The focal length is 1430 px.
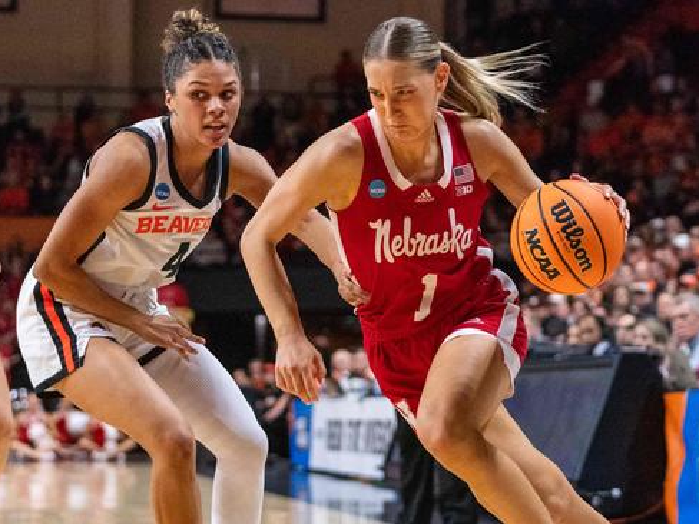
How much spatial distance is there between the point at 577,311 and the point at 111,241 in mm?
6871

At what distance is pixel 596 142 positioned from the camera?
728 inches

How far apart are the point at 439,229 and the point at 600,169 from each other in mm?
13501

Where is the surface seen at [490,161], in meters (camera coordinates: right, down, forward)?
(0.44, -0.32, 4.48)

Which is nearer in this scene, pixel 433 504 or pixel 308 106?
pixel 433 504

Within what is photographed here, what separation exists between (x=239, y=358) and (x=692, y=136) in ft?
21.5

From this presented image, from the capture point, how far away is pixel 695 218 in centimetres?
1503

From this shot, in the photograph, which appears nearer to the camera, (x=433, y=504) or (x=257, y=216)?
(x=257, y=216)

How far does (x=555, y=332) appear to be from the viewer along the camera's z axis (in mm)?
11220

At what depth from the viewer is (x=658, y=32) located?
831 inches

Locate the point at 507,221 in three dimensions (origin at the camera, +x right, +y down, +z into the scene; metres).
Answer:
(2.02, -0.52, 18.32)

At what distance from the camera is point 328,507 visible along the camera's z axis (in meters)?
9.37

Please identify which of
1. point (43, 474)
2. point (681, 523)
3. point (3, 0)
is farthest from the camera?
point (3, 0)

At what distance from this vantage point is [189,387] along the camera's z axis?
4.53m

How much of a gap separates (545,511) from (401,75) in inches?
52.0

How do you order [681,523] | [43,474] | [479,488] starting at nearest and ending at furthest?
[479,488] < [681,523] < [43,474]

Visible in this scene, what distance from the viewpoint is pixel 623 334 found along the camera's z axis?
979cm

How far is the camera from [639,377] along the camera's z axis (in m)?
7.70

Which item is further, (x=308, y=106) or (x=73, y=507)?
(x=308, y=106)

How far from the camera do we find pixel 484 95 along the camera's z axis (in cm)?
461

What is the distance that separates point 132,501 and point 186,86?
5.91 m

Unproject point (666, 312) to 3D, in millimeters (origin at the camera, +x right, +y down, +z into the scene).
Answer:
(2289, 367, 10389)

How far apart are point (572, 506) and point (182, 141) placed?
1656 millimetres
